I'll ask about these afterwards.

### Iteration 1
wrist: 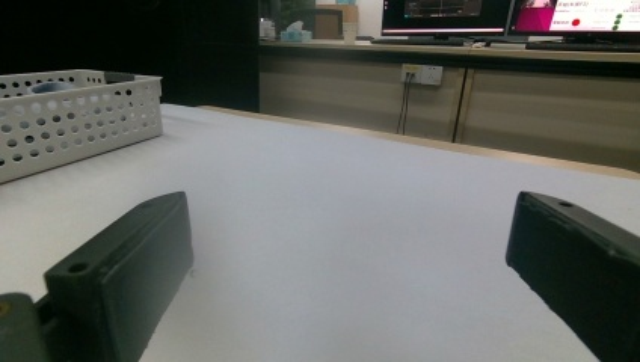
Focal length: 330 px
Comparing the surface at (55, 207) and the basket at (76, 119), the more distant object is the basket at (76, 119).
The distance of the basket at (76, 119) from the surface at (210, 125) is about 192mm.

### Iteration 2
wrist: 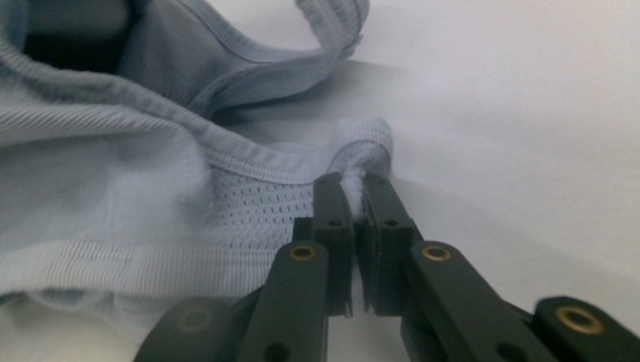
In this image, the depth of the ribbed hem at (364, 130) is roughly 114mm.
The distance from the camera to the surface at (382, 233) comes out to 73mm.
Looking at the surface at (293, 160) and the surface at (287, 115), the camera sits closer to the surface at (293, 160).

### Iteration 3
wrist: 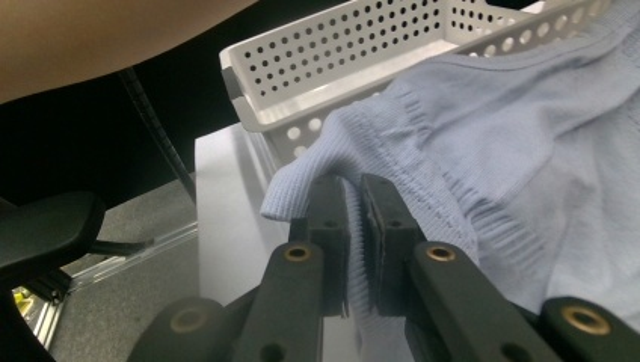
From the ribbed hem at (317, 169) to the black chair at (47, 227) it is 296mm.
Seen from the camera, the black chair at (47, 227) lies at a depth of 286mm.
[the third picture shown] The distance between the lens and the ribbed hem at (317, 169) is 116mm.

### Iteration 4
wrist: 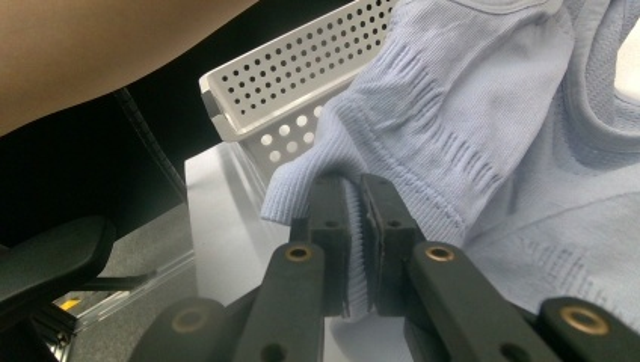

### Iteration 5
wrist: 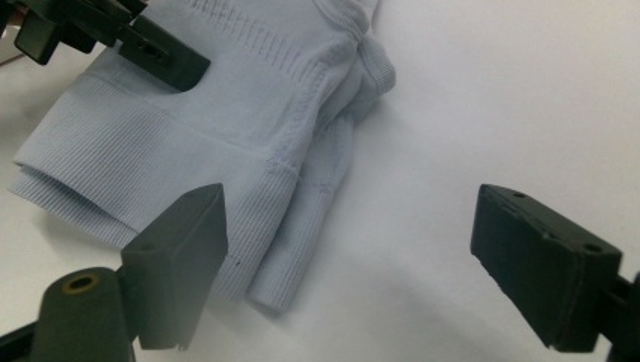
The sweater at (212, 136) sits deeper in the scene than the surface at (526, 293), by 89mm.

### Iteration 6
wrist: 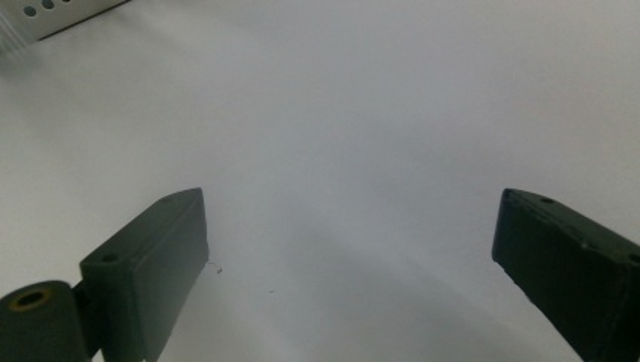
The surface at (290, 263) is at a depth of 142mm.
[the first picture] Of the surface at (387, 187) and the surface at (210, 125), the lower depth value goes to the surface at (387, 187).
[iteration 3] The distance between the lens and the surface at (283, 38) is 370mm.
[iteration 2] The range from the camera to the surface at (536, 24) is 162mm.
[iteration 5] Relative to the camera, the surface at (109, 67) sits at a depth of 171mm.
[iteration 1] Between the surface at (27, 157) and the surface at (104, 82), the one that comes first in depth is the surface at (27, 157).
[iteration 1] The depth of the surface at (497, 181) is 352mm.
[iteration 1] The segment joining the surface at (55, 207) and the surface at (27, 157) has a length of 101mm.
